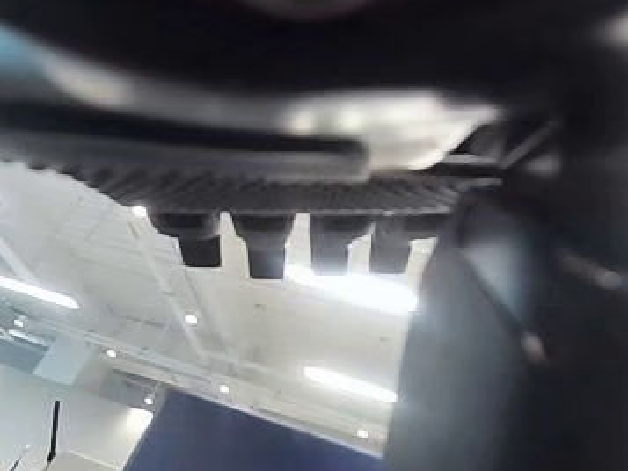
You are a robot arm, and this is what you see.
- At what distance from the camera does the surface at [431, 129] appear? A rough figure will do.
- The surface at [431, 129] sits about 0.05m away.
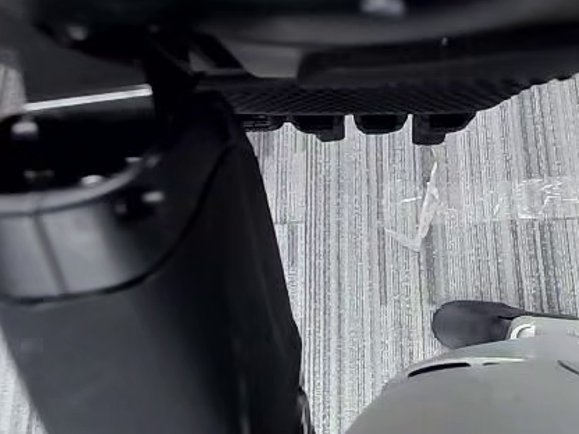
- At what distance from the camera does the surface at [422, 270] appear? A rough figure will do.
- The surface at [422, 270] sits about 0.62m away.
